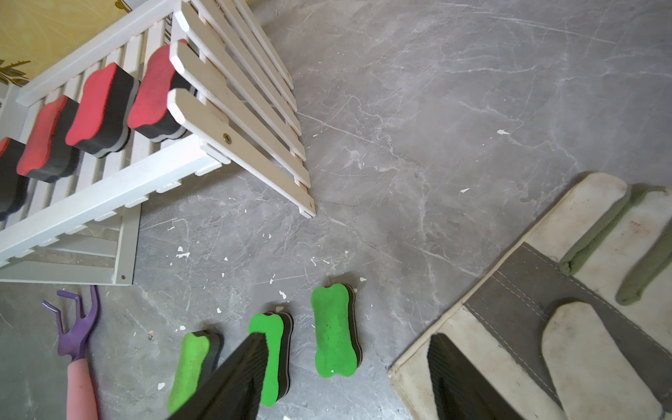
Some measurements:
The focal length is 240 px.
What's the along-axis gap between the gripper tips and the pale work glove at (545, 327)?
6.3cm
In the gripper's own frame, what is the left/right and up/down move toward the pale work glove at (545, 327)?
Right by 15.4cm; down by 6.6cm
